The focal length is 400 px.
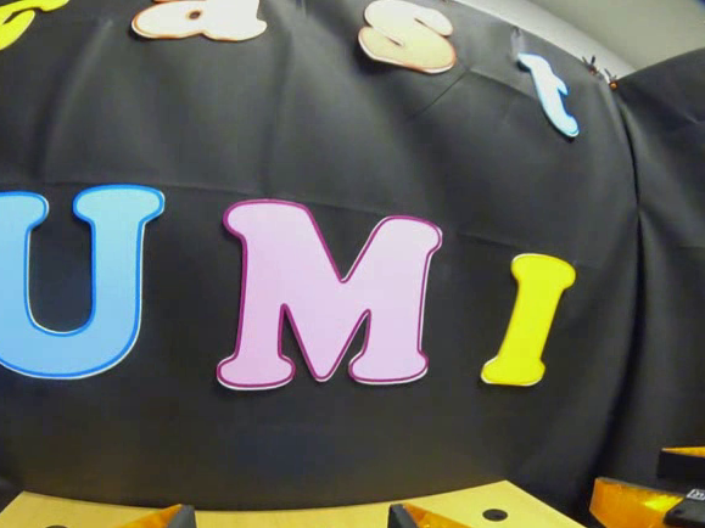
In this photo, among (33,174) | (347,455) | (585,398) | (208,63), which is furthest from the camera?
(585,398)

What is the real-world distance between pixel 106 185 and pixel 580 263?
2.988ft

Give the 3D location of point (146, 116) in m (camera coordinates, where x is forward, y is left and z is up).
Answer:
(0.493, 0.289, 0.268)

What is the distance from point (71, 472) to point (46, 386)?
0.649ft

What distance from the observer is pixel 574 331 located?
0.776m

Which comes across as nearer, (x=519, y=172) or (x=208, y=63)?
(x=208, y=63)

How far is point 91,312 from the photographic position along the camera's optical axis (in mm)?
454

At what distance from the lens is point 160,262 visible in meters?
0.497

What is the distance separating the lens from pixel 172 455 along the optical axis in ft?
1.653

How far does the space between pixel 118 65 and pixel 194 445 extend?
2.357ft

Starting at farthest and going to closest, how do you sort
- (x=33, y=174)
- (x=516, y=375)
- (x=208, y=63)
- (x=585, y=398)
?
(x=585, y=398)
(x=516, y=375)
(x=208, y=63)
(x=33, y=174)

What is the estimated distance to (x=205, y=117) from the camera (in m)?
0.525

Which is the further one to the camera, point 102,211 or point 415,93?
point 415,93

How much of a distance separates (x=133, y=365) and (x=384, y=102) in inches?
24.34

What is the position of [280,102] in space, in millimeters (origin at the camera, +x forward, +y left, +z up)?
(566, 101, 293)

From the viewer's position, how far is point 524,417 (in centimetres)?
73.8

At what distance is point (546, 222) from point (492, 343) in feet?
1.013

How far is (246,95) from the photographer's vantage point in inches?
21.55

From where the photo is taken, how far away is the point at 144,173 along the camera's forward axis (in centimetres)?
49.0

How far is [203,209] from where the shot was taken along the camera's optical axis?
0.520 metres

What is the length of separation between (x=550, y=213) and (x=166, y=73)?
76.3 cm

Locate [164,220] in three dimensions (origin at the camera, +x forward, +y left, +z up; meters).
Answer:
(0.500, 0.254, 0.077)

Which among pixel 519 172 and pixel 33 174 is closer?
pixel 33 174
